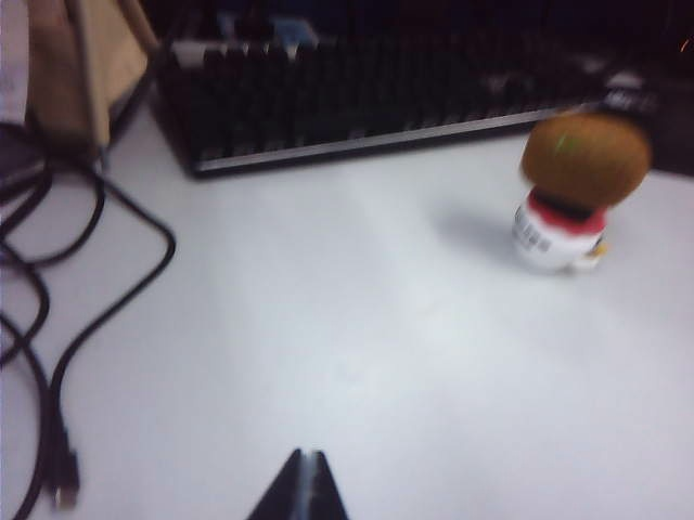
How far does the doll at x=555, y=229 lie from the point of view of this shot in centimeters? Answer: Roughly 30.9 cm.
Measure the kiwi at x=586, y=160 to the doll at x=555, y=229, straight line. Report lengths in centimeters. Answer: Roughly 4.7 cm.
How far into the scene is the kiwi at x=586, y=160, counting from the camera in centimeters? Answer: Roughly 28.1 cm.
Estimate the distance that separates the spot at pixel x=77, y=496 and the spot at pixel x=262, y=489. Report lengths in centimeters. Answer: Roughly 7.3 cm.
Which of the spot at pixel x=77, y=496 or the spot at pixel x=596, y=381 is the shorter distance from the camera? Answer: The spot at pixel x=77, y=496.
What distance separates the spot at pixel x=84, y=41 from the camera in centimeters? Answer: Roughly 29.0 cm.
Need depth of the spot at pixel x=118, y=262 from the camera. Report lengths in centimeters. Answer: Roughly 29.3 cm.
